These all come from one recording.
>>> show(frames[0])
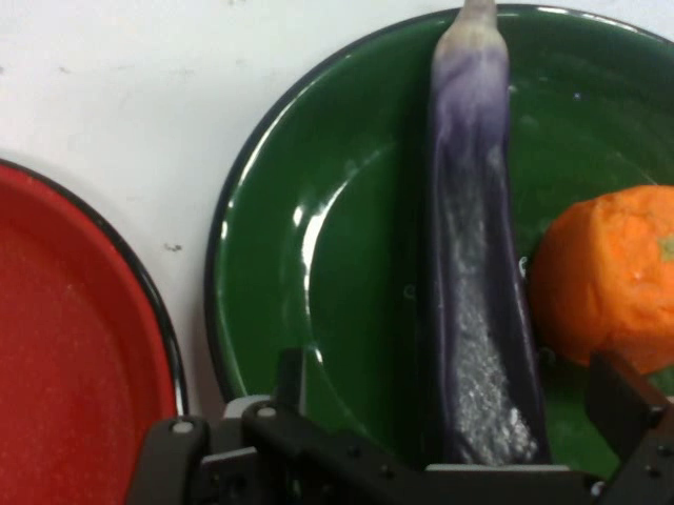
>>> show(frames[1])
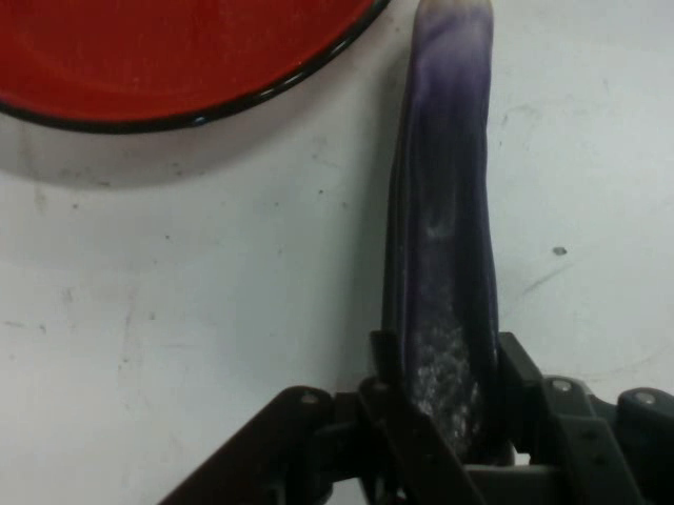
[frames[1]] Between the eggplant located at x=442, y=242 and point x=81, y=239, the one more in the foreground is the eggplant located at x=442, y=242.
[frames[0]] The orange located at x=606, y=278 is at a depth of 19.9 cm.
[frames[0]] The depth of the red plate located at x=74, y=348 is 23.7 cm.
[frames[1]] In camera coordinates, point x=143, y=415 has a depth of 24.6 cm.
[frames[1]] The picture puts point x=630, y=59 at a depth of 26.1 cm.
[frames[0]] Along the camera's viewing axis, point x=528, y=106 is 27.3 cm out.
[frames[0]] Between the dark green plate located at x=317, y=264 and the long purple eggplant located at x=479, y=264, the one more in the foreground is the long purple eggplant.
